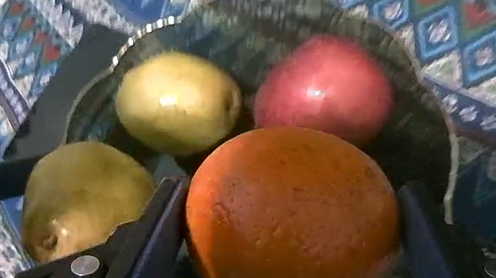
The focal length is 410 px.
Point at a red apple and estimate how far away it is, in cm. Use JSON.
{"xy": [328, 86], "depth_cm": 18.6}
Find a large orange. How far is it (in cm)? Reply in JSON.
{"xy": [292, 216], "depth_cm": 9.1}
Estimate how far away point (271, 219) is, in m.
0.09
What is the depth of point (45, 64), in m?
0.34
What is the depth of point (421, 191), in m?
0.10
